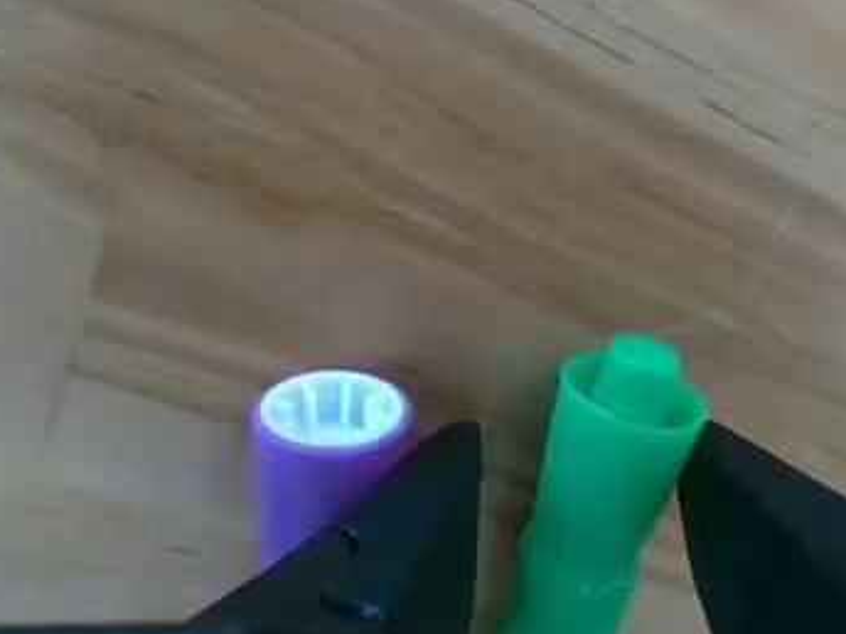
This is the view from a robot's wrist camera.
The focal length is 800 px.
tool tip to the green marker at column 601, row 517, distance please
1.1 centimeters.

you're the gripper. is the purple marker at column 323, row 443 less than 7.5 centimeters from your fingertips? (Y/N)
Y.

